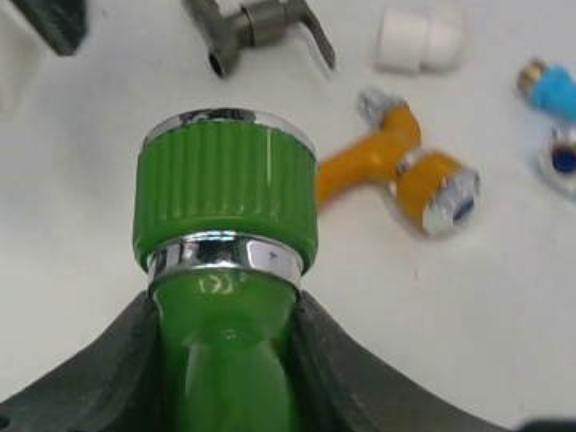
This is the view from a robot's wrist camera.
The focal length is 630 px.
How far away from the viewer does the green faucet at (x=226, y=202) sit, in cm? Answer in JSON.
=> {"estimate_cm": 11.1}
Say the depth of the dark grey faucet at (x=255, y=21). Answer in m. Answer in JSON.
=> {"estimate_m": 0.414}
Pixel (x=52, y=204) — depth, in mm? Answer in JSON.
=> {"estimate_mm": 325}
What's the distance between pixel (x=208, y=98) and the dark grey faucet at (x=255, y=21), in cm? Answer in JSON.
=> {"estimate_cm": 6.4}
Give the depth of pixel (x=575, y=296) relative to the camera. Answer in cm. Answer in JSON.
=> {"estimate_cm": 32.0}
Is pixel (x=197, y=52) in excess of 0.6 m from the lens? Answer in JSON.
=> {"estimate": false}
